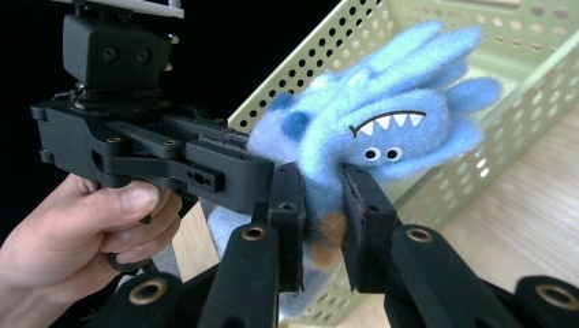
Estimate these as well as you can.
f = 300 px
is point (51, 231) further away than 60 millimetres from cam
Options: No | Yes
Yes
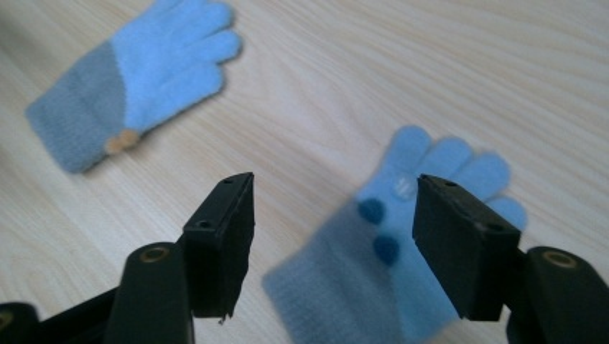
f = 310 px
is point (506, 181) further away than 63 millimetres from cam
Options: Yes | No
Yes
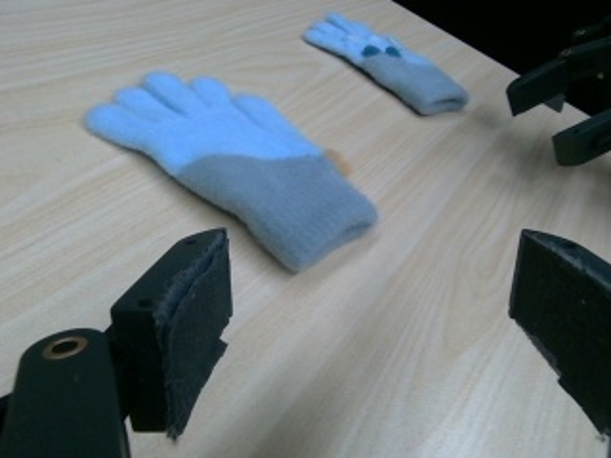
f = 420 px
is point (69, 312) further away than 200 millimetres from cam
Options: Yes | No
No
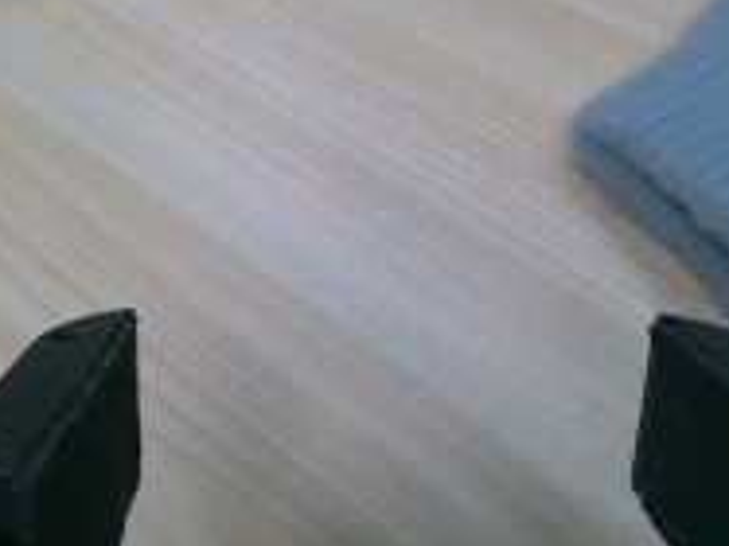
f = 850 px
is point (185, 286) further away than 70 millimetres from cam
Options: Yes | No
Yes
